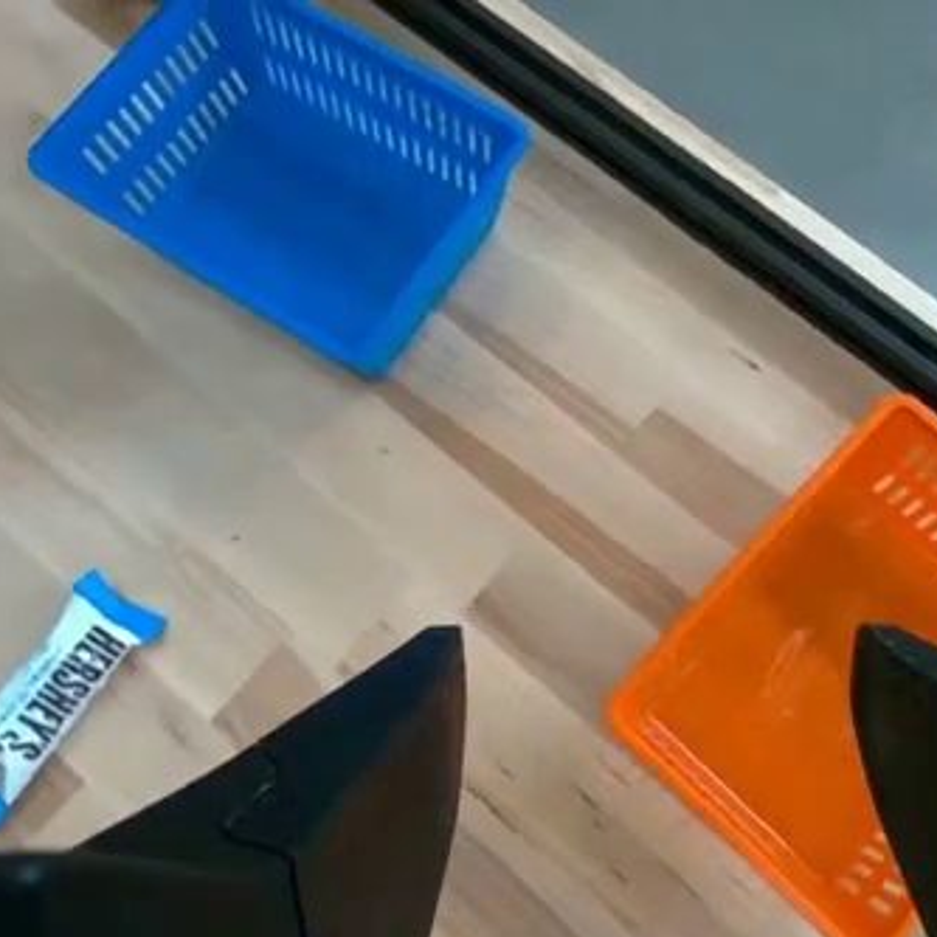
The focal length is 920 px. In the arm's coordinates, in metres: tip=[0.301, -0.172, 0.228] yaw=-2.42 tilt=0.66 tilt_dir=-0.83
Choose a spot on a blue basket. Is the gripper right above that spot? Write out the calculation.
Blue basket: pixel (271, 144)
Going straight down, the gripper lands at: (631, 739)
Offset right in the image: about -0.152 m
Offset up in the image: about 0.252 m
Image right, in the arm's axes = (cos(yaw), sin(yaw)) = (cos(-2.42), sin(-2.42)) = (-0.751, -0.661)
Image up, in the arm's axes = (-sin(yaw), cos(yaw)) = (0.661, -0.751)
Move = offset right * image right + offset up * image up = -0.152 * (-0.751, -0.661) + 0.252 * (0.661, -0.751) = (0.281, -0.089) m
New position = tip + move = (0.301, -0.172) + (0.281, -0.089) = (0.582, -0.261) m
Length of the move = sqrt(0.281^2 + (-0.089)^2) = 0.295 m
Lined up (within 0.02 m)? 0.295 >= 0.02, so no
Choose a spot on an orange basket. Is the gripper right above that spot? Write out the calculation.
Orange basket: pixel (915, 544)
Going straight down, the gripper lands at: (631, 739)
Offset right in the image: about 0.113 m
Offset up in the image: about 0.076 m
Image right, in the arm's axes = (cos(yaw), sin(yaw)) = (cos(-2.42), sin(-2.42)) = (-0.751, -0.661)
Image up, in the arm's axes = (-sin(yaw), cos(yaw)) = (0.661, -0.751)
Move = offset right * image right + offset up * image up = 0.113 * (-0.751, -0.661) + 0.076 * (0.661, -0.751) = (-0.035, -0.132) m
New position = tip + move = (0.301, -0.172) + (-0.035, -0.132) = (0.266, -0.304) m
Length of the move = sqrt((-0.035)^2 + (-0.132)^2) = 0.137 m
Lined up (within 0.02 m)? 0.137 >= 0.02, so no
